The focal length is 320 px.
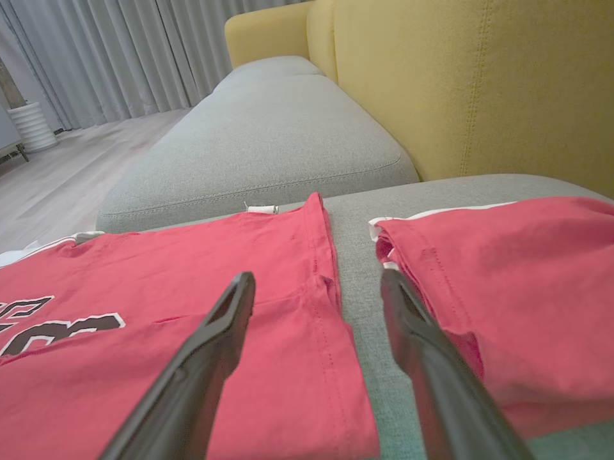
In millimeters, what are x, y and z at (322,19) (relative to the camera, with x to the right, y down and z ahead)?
(71, -940, 1466)

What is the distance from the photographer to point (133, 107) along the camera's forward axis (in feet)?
10.791

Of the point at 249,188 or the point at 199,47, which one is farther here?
the point at 199,47

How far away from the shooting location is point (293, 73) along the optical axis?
4.782 ft

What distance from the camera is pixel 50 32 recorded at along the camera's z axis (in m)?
2.934

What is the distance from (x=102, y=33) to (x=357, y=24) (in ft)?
10.299

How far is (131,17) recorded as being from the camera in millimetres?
2926

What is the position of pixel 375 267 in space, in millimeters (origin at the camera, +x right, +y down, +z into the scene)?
(48, 26, 218)

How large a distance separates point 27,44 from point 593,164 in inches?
166.51

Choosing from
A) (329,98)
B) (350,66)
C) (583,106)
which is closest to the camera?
(583,106)

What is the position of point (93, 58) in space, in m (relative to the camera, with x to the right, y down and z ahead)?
(-2.016, -1.619, 3.063)

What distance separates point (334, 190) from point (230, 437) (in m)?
0.399

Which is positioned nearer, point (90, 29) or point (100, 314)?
point (100, 314)

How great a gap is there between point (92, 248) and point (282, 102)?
25.48 inches

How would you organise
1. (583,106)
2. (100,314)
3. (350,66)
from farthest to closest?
(350,66), (583,106), (100,314)

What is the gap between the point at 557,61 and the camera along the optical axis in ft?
1.211

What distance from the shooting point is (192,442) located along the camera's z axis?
58mm

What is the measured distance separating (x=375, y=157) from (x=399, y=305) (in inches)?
17.61

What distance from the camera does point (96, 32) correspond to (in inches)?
116.66

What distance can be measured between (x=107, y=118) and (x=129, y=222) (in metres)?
3.533

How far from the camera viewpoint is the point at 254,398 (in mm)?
143

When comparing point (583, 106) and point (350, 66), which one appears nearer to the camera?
point (583, 106)

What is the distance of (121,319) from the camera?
20.1 cm
